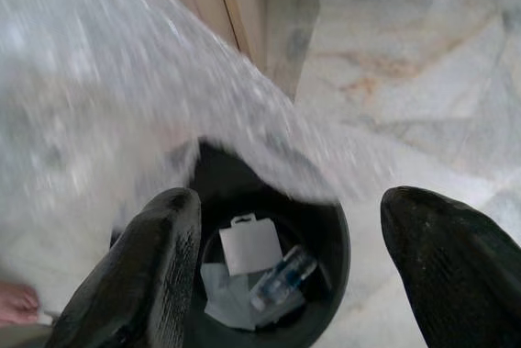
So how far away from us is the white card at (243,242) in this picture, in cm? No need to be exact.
68 centimetres
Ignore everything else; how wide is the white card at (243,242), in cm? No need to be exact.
10 centimetres
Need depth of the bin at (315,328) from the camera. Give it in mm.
411 millimetres
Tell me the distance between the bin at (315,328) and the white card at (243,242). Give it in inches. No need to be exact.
11 inches
